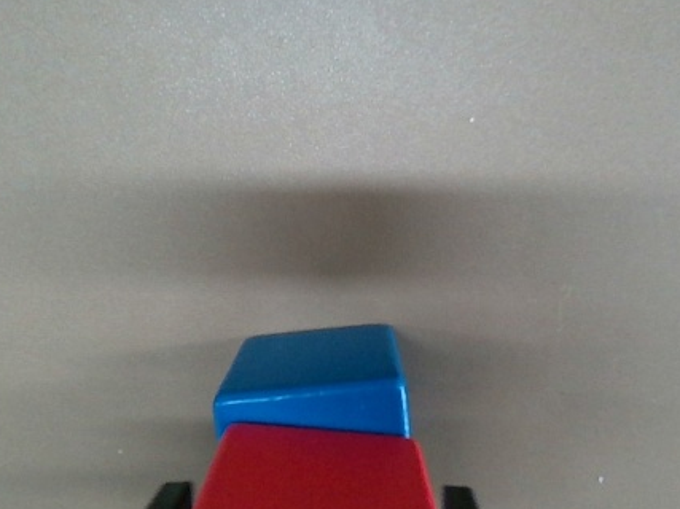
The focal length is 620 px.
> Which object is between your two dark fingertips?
The red block
> What depth would a depth sensor at the camera report for the spot at pixel column 193, row 357, in m? No need to be exact.
0.20m
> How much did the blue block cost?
I can't tell from the photo.
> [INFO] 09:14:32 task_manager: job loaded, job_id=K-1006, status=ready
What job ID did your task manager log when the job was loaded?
The logged job ID is K-1006.
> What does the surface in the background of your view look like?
Plain and greyish
> closer to camera: the blue cube at pixel column 319, row 385 or the spot at pixel column 535, row 164?
the blue cube at pixel column 319, row 385
> Give me the depth of the spot at pixel column 484, row 497. (Unit: m) No need to be exact.
0.21m
